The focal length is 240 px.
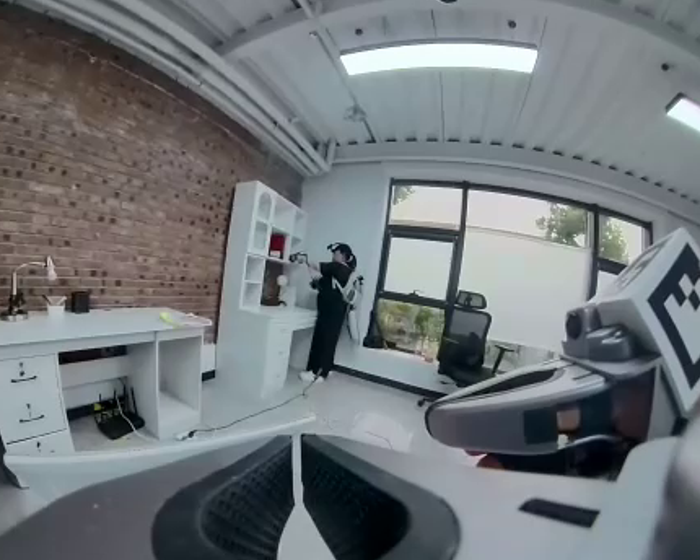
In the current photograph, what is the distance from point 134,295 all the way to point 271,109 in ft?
6.26

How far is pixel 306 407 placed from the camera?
6.383 feet

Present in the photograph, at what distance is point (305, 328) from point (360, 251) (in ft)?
3.92

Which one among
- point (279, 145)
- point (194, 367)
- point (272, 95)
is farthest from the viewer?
point (279, 145)

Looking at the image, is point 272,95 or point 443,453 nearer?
point 443,453

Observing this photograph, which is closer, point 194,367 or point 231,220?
point 194,367

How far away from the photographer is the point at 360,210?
312.4cm

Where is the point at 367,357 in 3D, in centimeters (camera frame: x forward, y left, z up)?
(302.5, -23.5, -96.5)

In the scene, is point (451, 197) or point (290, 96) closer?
point (290, 96)

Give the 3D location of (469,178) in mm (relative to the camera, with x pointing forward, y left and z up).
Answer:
(2793, -1425, 1192)

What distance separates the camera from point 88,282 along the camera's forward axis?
99.6 cm

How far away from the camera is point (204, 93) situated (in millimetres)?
1596

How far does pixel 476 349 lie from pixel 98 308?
10.593ft

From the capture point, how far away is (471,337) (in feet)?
7.97

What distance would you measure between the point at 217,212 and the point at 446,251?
2.55 metres

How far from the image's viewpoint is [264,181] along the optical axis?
2.58 m

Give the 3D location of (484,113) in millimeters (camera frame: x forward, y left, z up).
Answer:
(2047, -1305, 1552)

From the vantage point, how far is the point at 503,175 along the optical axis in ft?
8.23

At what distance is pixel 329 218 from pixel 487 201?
1945 millimetres

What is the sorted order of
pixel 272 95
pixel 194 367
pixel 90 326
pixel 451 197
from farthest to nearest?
pixel 451 197 → pixel 272 95 → pixel 194 367 → pixel 90 326

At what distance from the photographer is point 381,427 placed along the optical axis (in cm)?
187.1

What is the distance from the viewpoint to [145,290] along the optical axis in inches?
55.25

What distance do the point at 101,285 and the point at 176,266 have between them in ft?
2.04
